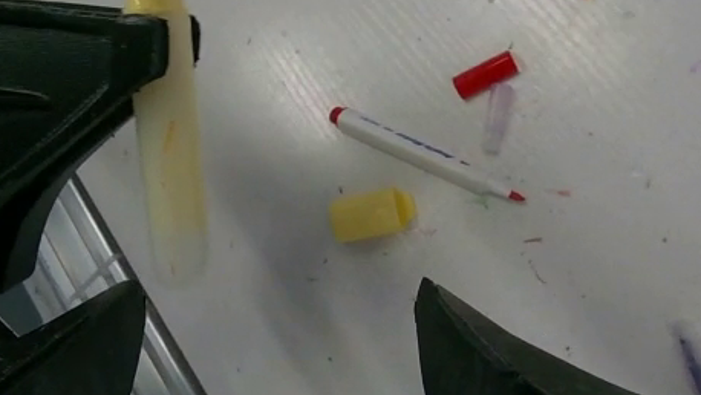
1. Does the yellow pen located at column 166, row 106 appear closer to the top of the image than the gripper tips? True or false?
True
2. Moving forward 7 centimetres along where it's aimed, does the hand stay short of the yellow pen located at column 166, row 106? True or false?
False
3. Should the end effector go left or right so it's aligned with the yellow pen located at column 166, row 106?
Left
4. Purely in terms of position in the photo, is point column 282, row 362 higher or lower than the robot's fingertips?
Lower
